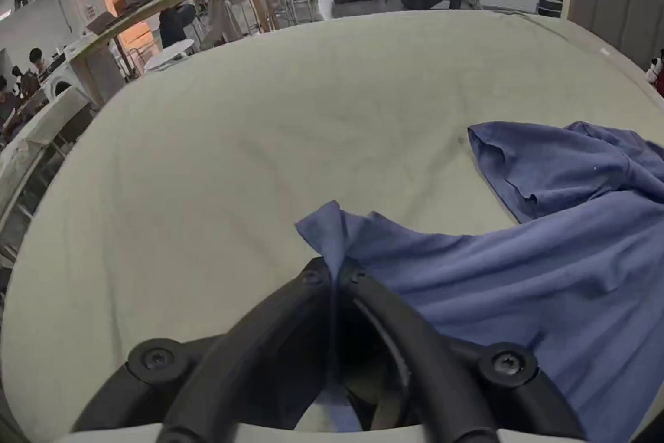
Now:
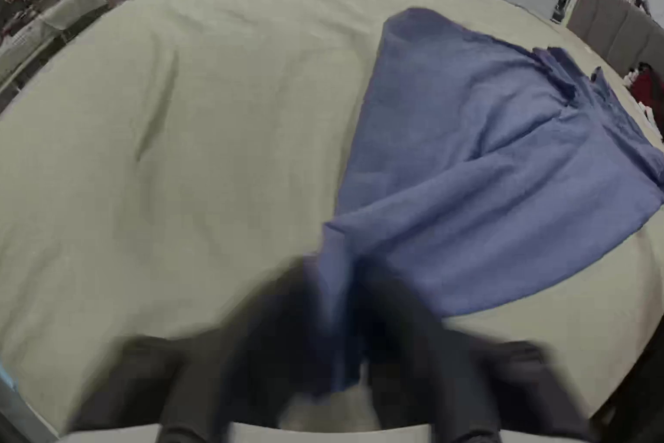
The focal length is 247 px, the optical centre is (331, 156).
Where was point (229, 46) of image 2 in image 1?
[150, 304]
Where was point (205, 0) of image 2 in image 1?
[138, 164]
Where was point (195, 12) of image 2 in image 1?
[126, 199]
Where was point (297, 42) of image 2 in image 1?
[211, 305]
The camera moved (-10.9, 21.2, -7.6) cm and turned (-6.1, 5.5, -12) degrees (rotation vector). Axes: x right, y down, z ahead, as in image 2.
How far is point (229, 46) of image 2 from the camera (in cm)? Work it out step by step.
Same point in image 1: (150, 304)
Lens distortion: too large to triangulate
Estimated depth ≈ 24.5 cm
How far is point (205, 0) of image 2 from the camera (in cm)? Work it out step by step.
Same point in image 1: (138, 164)
Lens distortion: too large to triangulate
Estimated depth ≈ 38.1 cm
